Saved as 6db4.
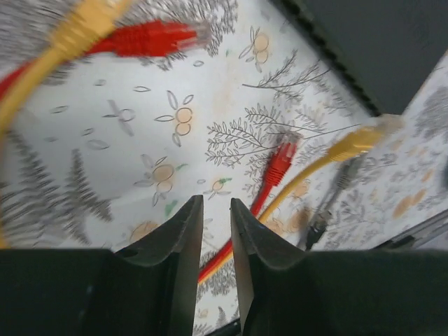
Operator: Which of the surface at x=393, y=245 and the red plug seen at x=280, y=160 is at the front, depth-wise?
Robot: the red plug seen at x=280, y=160
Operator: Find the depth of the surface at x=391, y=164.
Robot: 12.2 inches
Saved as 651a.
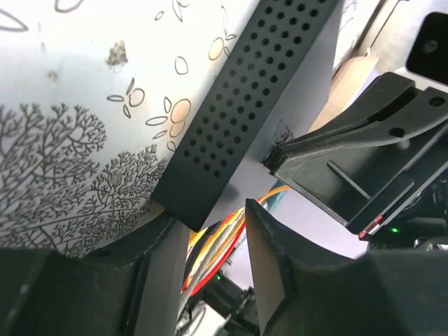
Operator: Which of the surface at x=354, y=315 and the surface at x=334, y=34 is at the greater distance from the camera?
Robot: the surface at x=334, y=34
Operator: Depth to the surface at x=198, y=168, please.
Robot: 4.3 inches
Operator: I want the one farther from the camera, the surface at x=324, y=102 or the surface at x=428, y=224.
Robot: the surface at x=428, y=224
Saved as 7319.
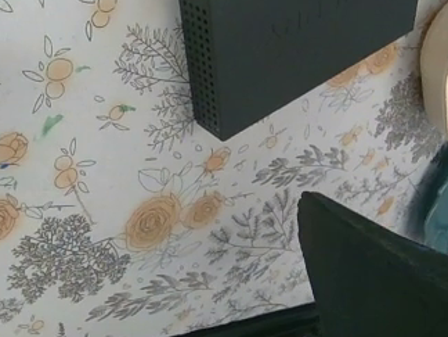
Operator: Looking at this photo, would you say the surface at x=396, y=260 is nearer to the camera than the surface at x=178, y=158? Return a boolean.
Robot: true
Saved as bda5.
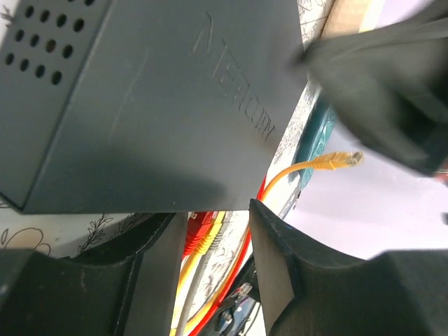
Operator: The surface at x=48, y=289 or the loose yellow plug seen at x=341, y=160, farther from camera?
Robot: the loose yellow plug seen at x=341, y=160
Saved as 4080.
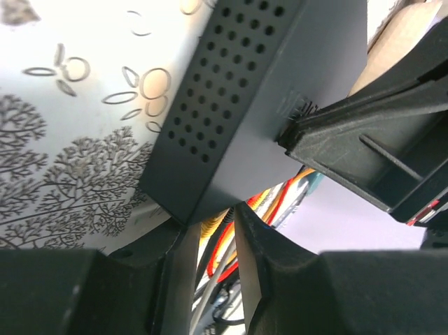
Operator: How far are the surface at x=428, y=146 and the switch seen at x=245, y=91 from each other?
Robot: 4.7 inches
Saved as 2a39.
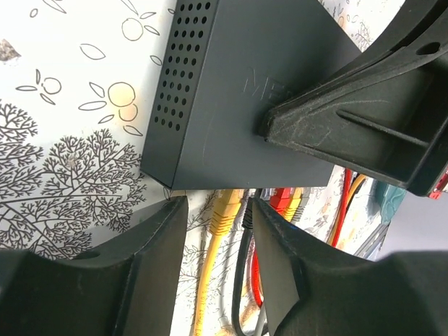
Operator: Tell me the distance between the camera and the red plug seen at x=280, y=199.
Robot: 8.3 inches
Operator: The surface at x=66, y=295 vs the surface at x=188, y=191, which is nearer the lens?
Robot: the surface at x=66, y=295
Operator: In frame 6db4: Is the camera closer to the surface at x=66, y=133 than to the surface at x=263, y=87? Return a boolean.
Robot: true
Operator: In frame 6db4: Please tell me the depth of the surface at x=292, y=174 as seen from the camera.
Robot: 8.9 inches
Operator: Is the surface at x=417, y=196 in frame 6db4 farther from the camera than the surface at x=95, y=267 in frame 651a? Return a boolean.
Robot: true
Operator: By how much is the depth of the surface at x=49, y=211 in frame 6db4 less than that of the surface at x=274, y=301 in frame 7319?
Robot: 14.1 inches
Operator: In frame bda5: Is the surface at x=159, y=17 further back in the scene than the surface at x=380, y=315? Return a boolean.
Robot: true
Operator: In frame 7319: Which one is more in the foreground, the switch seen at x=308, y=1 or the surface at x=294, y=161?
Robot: the switch seen at x=308, y=1
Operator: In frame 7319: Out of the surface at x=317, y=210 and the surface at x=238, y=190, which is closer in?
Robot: the surface at x=317, y=210
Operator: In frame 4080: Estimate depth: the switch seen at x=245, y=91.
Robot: 3.1 inches
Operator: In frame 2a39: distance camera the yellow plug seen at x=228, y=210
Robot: 6.7 inches
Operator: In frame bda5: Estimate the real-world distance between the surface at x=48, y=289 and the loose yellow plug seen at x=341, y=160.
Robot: 8.4 inches
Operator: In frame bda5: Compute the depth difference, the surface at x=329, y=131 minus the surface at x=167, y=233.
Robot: 17.7 inches
